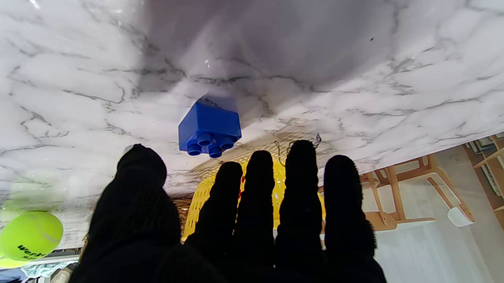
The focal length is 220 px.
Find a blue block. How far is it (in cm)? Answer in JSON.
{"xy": [209, 127], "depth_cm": 12.9}
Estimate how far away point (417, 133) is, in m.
0.245
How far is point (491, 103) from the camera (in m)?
0.200
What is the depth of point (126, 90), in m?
0.114
